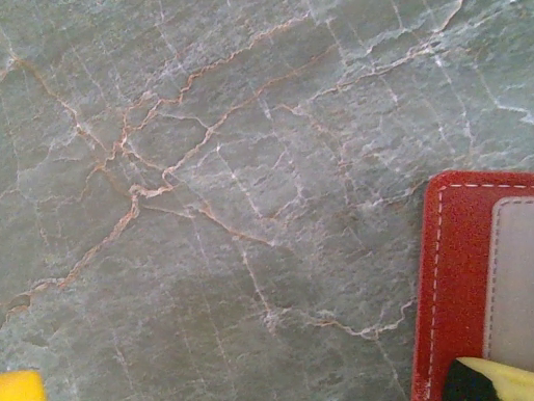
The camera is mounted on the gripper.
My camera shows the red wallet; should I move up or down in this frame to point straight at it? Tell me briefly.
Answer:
Head up to aim at the red wallet.
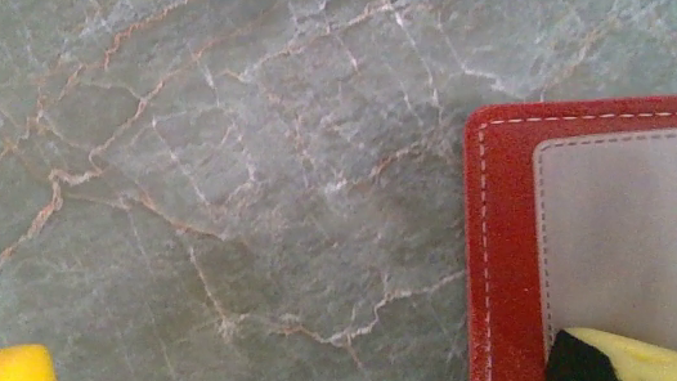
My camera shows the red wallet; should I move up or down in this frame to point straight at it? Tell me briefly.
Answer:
Head up to aim at the red wallet.
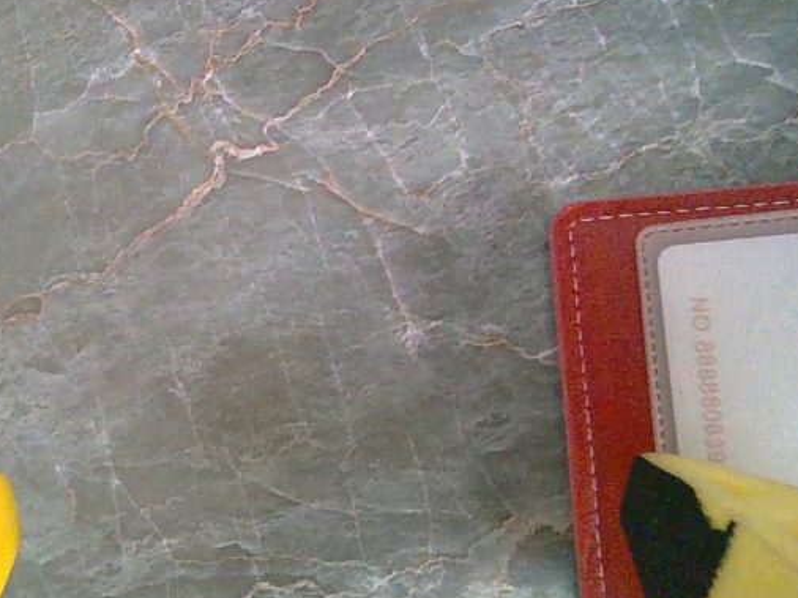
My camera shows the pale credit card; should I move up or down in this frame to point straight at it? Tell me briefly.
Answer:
Head up to aim at the pale credit card.
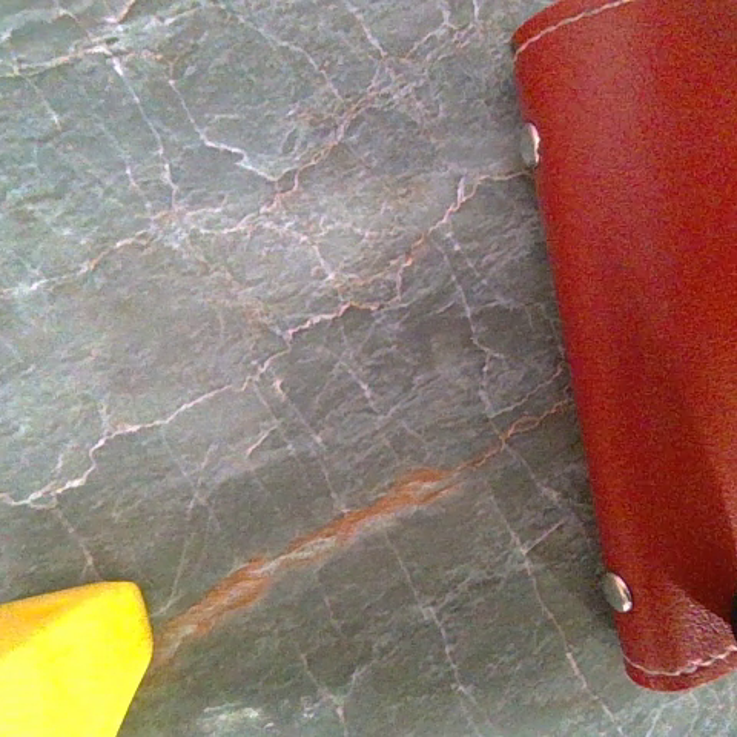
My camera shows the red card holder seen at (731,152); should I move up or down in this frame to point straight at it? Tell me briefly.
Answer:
Head up to aim at the red card holder.
